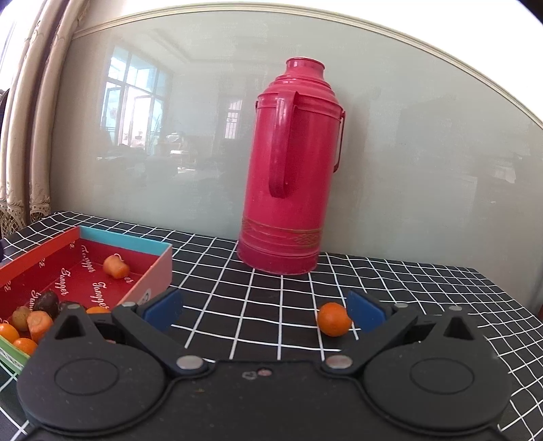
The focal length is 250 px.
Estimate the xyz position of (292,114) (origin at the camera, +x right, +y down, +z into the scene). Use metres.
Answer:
(0.036, -0.151, 0.305)

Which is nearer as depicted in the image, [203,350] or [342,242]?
[203,350]

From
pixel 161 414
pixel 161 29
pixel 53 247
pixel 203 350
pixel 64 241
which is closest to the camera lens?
pixel 161 414

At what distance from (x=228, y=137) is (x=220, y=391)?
49.7cm

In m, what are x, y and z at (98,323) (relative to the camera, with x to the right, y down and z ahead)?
(-0.060, 0.033, 0.072)

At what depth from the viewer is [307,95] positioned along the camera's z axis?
318mm

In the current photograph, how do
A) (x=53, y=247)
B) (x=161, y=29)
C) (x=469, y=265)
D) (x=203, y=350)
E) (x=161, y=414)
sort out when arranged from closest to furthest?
(x=161, y=414) → (x=203, y=350) → (x=53, y=247) → (x=161, y=29) → (x=469, y=265)

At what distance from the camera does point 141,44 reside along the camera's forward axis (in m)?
0.429

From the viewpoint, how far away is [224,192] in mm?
514

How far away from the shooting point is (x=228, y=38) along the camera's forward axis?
0.425m

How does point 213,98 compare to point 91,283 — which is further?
point 213,98

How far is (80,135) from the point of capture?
1.608 feet

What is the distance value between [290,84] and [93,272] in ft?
1.293

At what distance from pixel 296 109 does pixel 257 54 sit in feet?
0.778

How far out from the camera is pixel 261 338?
0.250m

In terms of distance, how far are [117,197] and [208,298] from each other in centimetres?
39.3

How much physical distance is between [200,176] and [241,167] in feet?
0.294

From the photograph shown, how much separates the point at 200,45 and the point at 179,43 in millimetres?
57

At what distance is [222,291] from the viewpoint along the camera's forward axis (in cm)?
32.7

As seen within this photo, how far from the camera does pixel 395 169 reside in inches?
18.93

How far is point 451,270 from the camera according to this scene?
1.591ft

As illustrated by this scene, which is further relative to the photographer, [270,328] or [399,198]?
[399,198]

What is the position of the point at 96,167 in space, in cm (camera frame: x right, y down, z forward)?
(-41.7, -15.6, 51.1)
